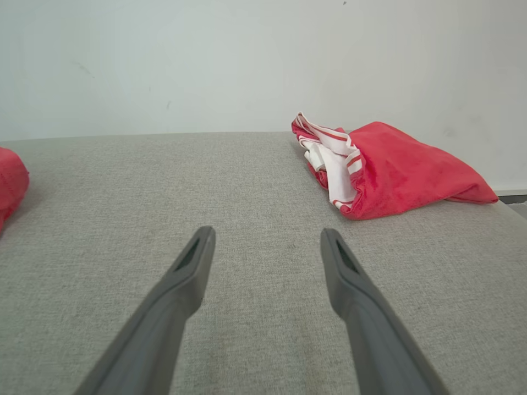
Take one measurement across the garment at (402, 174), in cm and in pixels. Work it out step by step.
Actual size ≈ 19.3 cm
Edges: (308, 163), (488, 185)
Apparent size = √((488 − 308)² + (185 − 163)²) = 181 px
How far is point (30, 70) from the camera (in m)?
0.522
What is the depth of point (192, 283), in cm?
8.3
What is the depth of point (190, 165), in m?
0.312
